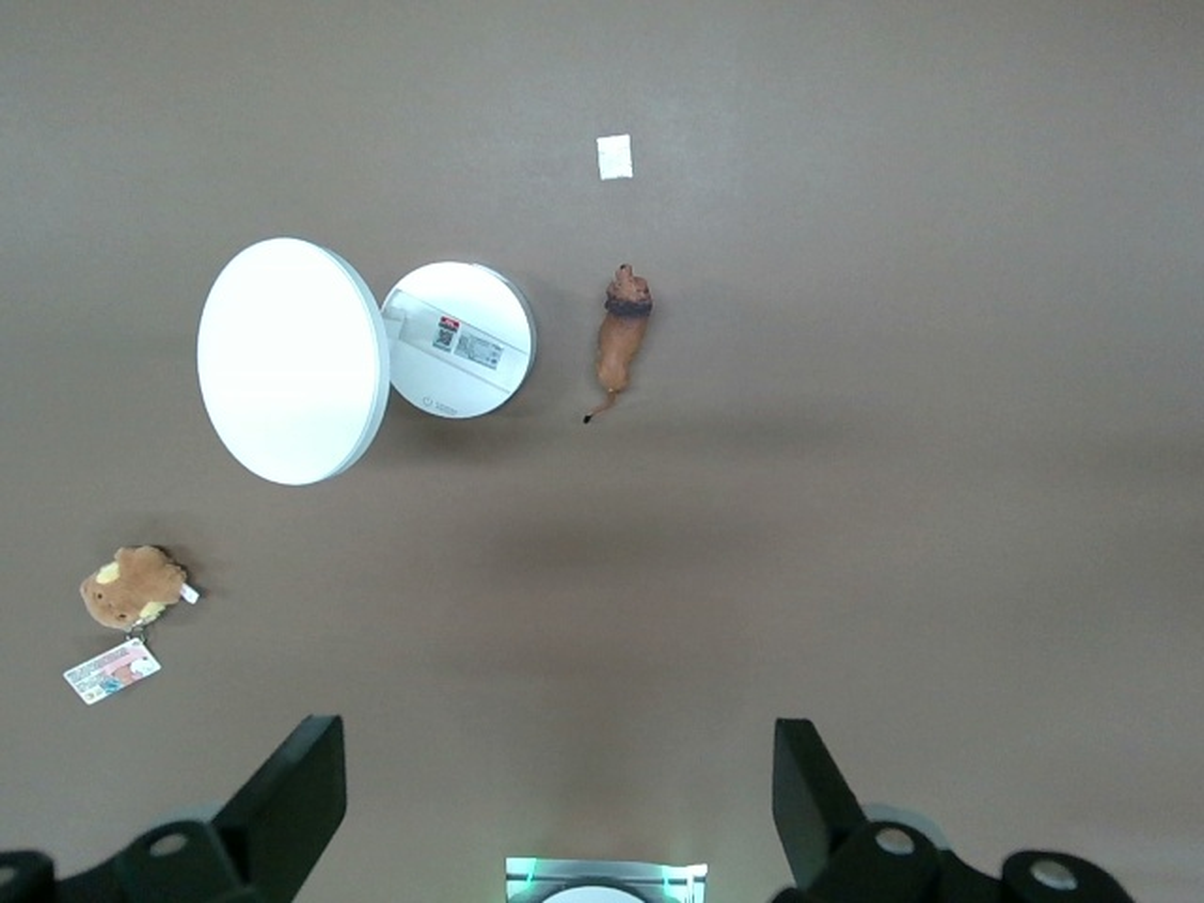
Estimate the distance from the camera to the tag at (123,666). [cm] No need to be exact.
66 centimetres
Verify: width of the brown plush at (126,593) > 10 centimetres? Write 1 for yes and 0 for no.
0
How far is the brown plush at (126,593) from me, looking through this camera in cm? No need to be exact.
61 centimetres
